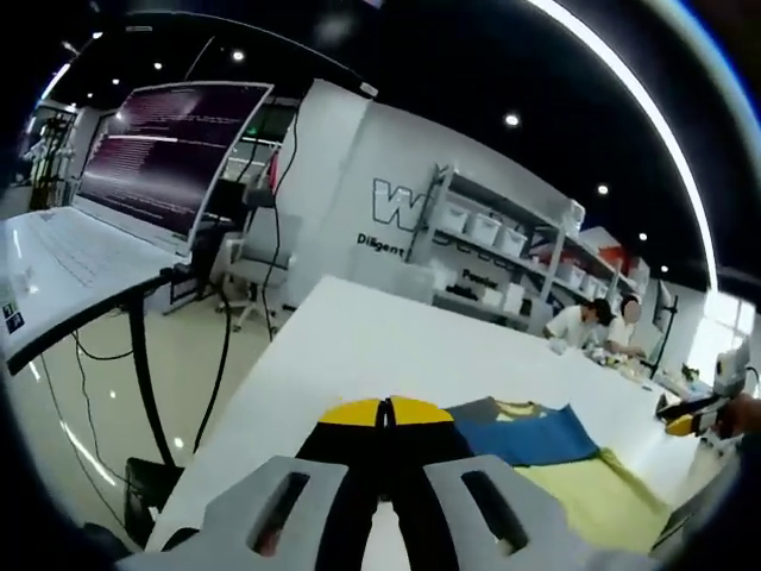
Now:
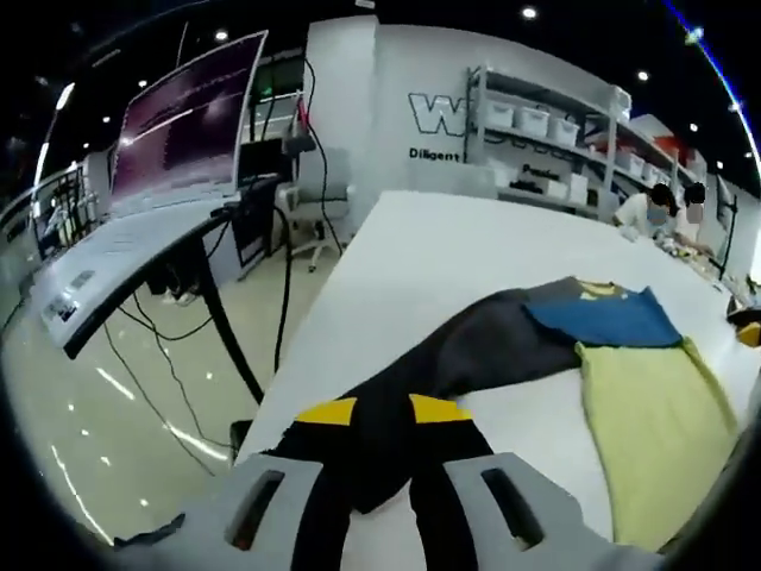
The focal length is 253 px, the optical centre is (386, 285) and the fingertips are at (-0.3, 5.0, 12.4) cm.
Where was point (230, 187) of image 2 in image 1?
[184, 246]
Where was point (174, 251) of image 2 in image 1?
[119, 296]
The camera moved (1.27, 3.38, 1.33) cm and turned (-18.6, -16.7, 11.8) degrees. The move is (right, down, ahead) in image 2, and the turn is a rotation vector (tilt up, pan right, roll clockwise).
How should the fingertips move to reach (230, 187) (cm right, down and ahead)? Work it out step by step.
In image 1: (184, 246)
Lens distortion: too large to triangulate
Depth ≈ 22.6 cm
Right of the camera ≈ -17.3 cm
Down from the camera ≈ -10.9 cm
From the fingertips = (right, down, depth) - fingertips = (-17.3, -10.9, 22.6) - (-0.3, 5.0, 12.4) = (-17.0, -15.9, 10.2) cm
Between the fingers? no
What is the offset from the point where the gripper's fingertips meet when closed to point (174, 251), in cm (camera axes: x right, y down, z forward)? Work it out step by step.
In image 1: (119, 296)
Lens distortion: too large to triangulate
Depth ≈ 15.2 cm
Right of the camera ≈ -17.5 cm
Down from the camera ≈ -2.8 cm
From the fingertips = (right, down, depth) - fingertips = (-17.5, -2.8, 15.2) - (-0.3, 5.0, 12.4) = (-17.2, -7.8, 2.8) cm
Between the fingers? no
